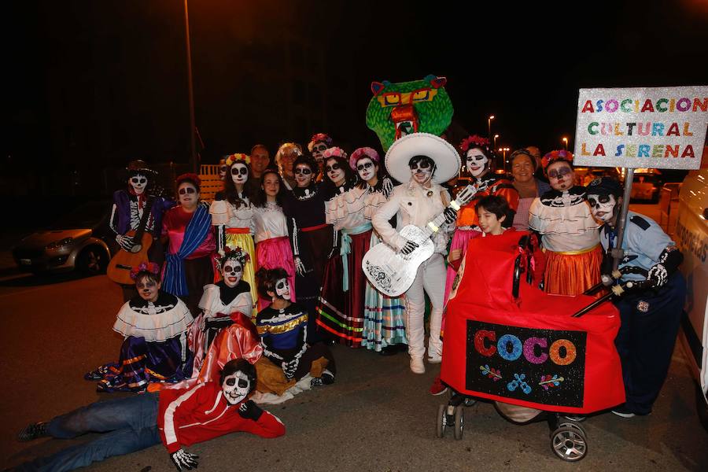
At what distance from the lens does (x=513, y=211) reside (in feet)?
12.6

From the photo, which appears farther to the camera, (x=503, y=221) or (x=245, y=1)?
(x=245, y=1)

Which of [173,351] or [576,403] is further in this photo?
[173,351]

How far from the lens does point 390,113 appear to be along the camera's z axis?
5.56 metres

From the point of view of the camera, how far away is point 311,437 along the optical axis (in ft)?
11.4

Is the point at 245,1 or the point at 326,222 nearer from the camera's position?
the point at 326,222

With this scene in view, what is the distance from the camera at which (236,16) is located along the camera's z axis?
29.5 m

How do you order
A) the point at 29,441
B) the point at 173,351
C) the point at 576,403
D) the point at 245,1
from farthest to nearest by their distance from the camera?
1. the point at 245,1
2. the point at 173,351
3. the point at 29,441
4. the point at 576,403

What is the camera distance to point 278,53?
32.5 metres

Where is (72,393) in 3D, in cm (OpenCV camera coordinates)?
(-254, 143, 433)

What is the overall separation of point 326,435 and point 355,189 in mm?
2411

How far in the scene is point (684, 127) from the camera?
3.33 meters

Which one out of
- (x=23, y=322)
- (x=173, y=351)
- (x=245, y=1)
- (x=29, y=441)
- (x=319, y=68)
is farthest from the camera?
(x=319, y=68)

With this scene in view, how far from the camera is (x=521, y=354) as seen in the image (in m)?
2.90

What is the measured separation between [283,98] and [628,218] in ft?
103

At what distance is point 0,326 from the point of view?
6.23 m

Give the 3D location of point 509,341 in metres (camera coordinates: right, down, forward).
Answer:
(0.95, 0.65, 2.92)

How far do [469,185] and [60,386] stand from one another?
13.9 ft

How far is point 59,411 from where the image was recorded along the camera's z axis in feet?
13.2

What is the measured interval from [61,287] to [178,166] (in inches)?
336

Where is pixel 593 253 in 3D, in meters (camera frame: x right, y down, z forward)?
(2.04, 0.15, 4.08)

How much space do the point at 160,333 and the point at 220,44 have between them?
2726cm

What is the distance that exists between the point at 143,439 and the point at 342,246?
2.56 metres
